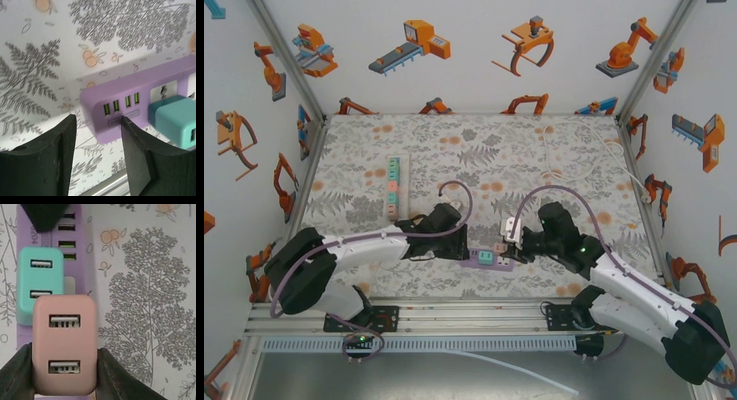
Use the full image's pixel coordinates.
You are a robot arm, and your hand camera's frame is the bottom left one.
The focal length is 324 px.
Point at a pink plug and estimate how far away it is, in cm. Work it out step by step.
Location: (64, 345)
Edges: (32, 345), (97, 345)
Size in pixels = 97 - 32 = 65 px
Physical size ≈ 2.5 cm
Depth = focal length * physical size / size in pixels = 324 * 2.5 / 65 = 12.5 cm
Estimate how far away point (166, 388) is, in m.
0.259
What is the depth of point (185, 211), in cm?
28.4
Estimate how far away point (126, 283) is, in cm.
26.7
